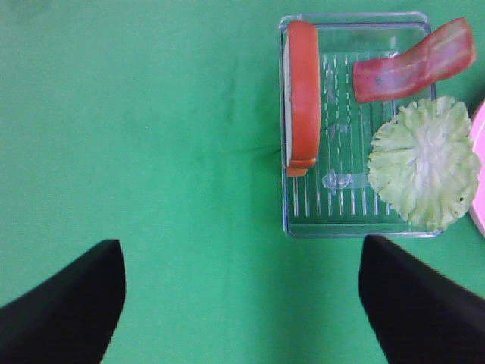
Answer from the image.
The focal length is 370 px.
What's the forward offset of the bacon seen at x=447, y=52 from the fingertips along the tool axis? (in centimetres) Tell me briefly.
Answer: Something like 21.6 cm.
how much do i slide the jaws over and up or down so they're lined up on the bacon seen at x=447, y=52
(in centimetres) Answer in a sentence.
Answer: Translate 17.1 cm right and 4.9 cm up.
